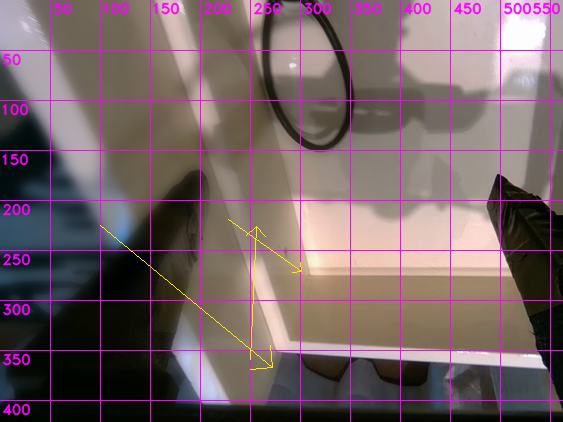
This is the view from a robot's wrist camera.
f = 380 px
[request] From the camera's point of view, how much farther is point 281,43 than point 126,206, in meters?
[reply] Something like 0.073 m.
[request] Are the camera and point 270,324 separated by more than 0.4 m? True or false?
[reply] false
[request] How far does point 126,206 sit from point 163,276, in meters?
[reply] Close to 0.060 m.
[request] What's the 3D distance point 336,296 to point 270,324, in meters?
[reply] Somewhere around 0.060 m.
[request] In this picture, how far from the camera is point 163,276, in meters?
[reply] About 0.093 m.
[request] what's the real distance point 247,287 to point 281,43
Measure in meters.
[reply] They're about 0.144 m apart.
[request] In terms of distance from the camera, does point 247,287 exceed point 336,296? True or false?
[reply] false
